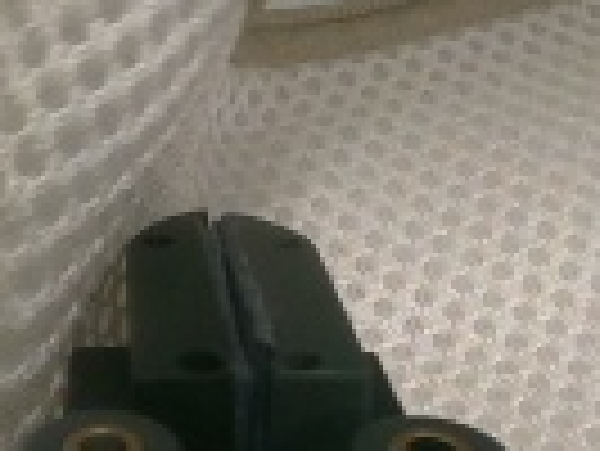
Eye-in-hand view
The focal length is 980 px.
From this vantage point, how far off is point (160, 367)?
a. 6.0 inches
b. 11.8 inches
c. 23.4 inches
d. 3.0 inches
d.
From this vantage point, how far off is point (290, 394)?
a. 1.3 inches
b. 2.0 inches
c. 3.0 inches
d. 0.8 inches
c.
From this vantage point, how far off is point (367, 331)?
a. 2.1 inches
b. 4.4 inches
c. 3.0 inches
b.
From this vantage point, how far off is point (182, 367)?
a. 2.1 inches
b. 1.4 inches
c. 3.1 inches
c.
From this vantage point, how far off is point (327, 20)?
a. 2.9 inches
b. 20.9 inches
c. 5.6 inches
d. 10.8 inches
c.
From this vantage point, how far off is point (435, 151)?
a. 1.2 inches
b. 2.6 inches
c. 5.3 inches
c.
